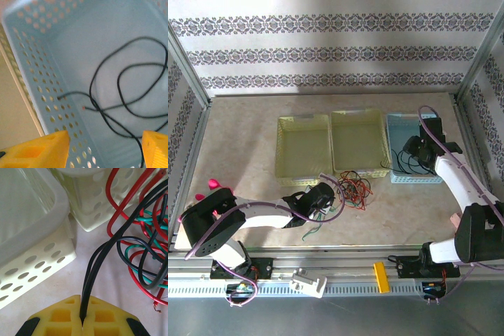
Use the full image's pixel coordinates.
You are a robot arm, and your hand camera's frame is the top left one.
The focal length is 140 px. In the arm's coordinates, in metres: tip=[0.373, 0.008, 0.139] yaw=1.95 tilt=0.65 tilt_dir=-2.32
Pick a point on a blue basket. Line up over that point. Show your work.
Blue basket: at (38, 70)
Where the gripper would land: (130, 118)
Error right in the picture ≈ -0.123 m
Error up in the picture ≈ 0.072 m
Picture right, in the arm's axes = (cos(yaw), sin(yaw)) = (cos(1.95), sin(1.95)) = (-0.370, 0.929)
Picture up, in the arm's axes = (-sin(yaw), cos(yaw)) = (-0.929, -0.370)
Move = error right × picture right + error up × picture up = -0.123 × (-0.370, 0.929) + 0.072 × (-0.929, -0.370) = (-0.021, -0.141) m
Goal = tip + move = (0.373, 0.008) + (-0.021, -0.141) = (0.352, -0.133) m
Distance to move = √((-0.021)² + (-0.141)²) = 0.143 m
Lined up already (within 0.02 m)? 0.143 ≥ 0.02, so no
